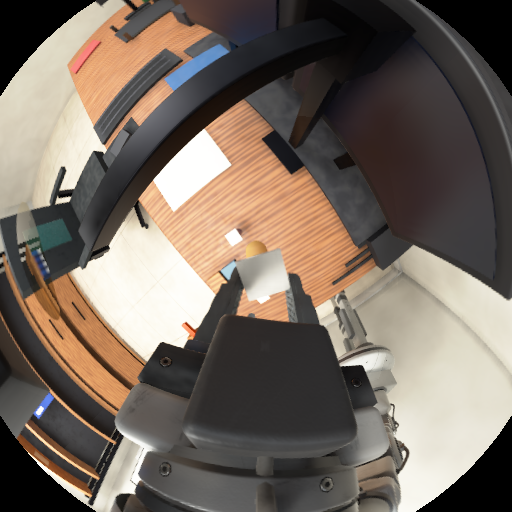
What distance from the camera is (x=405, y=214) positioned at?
0.267 meters

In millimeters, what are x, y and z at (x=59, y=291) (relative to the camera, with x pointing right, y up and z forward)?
(-2562, -463, 1329)

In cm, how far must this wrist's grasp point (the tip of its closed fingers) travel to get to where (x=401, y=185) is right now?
28.8

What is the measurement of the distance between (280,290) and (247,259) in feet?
0.121

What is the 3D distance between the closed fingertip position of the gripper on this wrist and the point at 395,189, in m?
0.301

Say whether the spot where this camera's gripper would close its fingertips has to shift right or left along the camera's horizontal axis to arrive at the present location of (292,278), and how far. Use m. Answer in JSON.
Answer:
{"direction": "right", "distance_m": 0.022}

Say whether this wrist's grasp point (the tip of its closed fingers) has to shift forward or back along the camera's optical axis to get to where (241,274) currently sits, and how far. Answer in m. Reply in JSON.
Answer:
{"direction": "back", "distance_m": 0.034}

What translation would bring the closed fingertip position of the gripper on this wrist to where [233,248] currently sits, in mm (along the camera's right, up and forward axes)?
(-81, 44, 407)

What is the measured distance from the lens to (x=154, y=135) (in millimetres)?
82

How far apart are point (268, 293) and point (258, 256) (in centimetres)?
3.2

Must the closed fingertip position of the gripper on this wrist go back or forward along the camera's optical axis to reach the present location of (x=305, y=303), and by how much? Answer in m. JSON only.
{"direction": "back", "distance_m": 0.052}

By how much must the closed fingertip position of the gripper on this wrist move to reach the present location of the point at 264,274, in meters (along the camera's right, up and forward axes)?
(-0.003, 0.006, -0.032)

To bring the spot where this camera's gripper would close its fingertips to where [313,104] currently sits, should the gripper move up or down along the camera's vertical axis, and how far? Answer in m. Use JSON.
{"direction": "up", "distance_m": 0.242}

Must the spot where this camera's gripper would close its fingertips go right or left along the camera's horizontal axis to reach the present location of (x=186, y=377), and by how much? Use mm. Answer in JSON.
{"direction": "left", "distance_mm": 31}

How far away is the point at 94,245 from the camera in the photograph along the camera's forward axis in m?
0.112

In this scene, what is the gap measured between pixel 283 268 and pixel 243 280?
0.031 metres

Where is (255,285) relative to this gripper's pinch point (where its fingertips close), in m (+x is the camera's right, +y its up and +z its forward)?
(-0.010, -0.002, -0.030)

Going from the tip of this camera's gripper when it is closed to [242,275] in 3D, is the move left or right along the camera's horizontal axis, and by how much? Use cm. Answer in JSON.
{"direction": "left", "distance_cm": 1.9}

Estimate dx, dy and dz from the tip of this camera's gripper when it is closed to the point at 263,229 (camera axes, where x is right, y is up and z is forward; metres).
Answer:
(0.013, 0.101, 0.380)

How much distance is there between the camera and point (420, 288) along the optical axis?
0.946 metres
